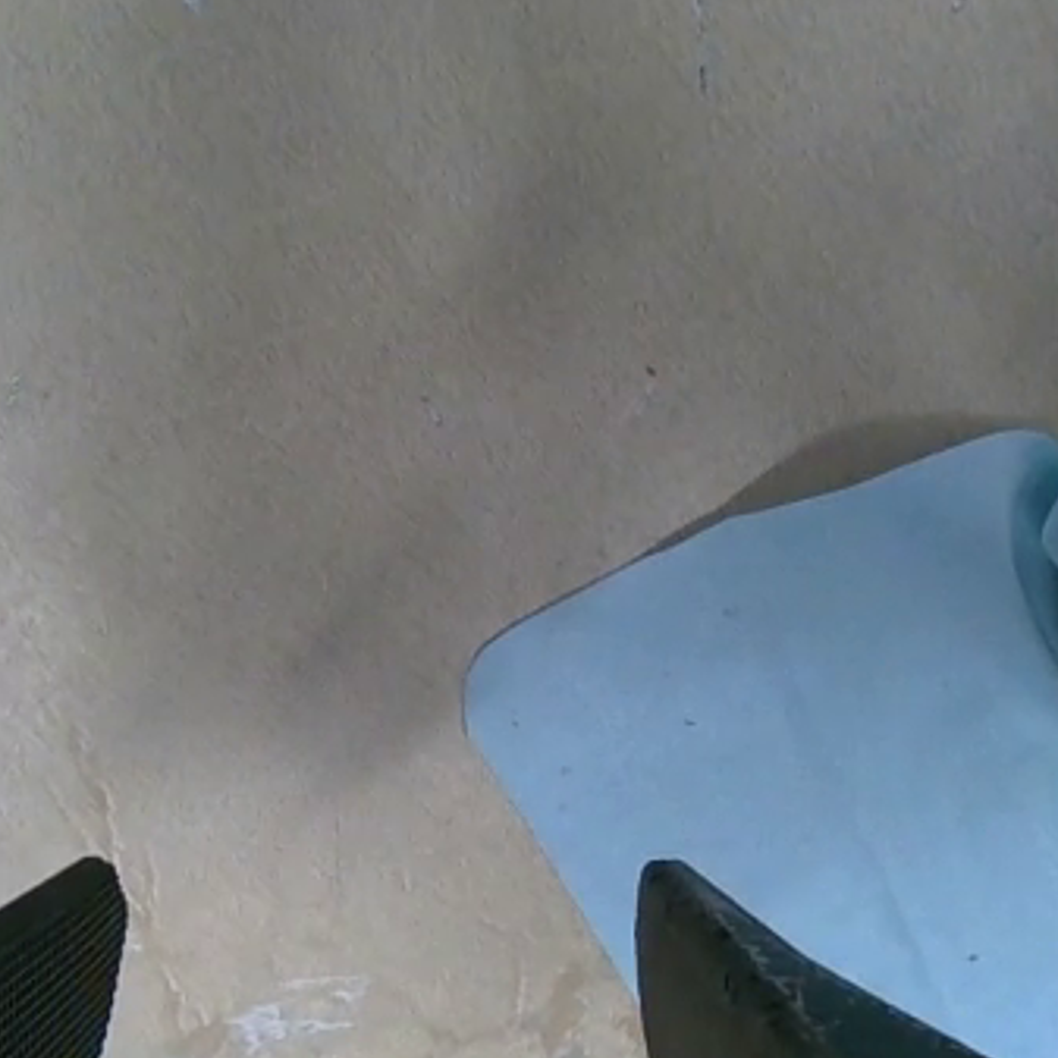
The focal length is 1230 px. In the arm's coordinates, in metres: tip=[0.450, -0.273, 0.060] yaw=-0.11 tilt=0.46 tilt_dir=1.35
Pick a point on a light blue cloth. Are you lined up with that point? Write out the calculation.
Light blue cloth: pixel (842, 704)
Spot straight below the gripper: (377, 744)
Gap right in the image ≈ 0.072 m
Gap up in the image ≈ 0.005 m
Image right, in the arm's axes = (cos(yaw), sin(yaw)) = (cos(-0.11), sin(-0.11)) = (0.994, -0.110)
Image up, in the arm's axes = (-sin(yaw), cos(yaw)) = (0.110, 0.994)
Move = gap right × image right + gap up × image up = 0.072 × (0.994, -0.110) + 0.005 × (0.110, 0.994) = (0.072, -0.003) m
Target = tip + move = (0.450, -0.273) + (0.072, -0.003) = (0.522, -0.276) m
Length of the move = √(0.072² + (-0.003)²) = 0.072 m
Lined up (within 0.02 m)? 0.072 ≥ 0.02, so no
